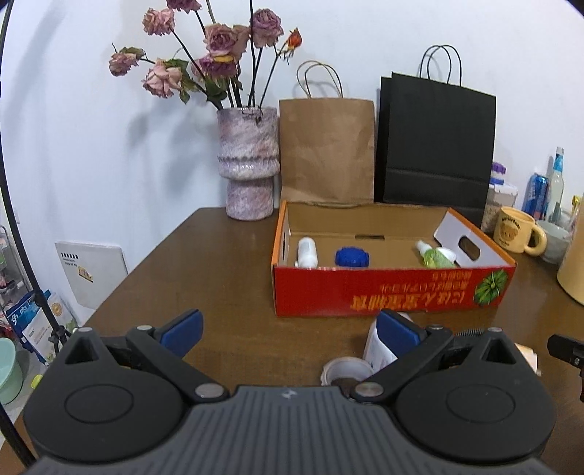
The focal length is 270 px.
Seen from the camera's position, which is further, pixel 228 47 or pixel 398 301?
pixel 228 47

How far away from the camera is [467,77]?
1.557 ft

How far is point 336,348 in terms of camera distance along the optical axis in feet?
0.880

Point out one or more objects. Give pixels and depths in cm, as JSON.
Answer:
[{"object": "box", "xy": [391, 292], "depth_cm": 29.2}, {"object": "green bottle", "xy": [434, 257], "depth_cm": 38.4}, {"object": "bench", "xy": [219, 278], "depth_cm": 38.7}, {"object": "white bottle", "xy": [307, 251], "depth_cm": 40.1}, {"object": "blue cap", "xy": [352, 257], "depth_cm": 40.7}]

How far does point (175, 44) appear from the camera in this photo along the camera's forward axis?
511 millimetres

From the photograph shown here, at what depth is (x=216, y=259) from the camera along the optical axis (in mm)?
434

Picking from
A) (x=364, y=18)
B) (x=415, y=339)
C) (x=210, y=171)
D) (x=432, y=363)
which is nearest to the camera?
(x=432, y=363)

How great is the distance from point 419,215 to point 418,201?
0.180 ft

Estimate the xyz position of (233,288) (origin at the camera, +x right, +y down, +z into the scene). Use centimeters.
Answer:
(-7.8, 6.1, 36.5)

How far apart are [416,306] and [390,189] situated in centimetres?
29.0

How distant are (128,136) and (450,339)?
0.830 metres

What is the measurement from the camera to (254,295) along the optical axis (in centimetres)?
35.1

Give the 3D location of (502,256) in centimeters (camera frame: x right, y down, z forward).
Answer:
(30.5, 1.8, 30.4)

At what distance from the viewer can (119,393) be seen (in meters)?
0.049

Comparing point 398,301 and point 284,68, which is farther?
point 284,68

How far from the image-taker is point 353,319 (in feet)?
1.011

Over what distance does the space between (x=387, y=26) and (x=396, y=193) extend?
40.7cm

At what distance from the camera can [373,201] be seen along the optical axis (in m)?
0.586
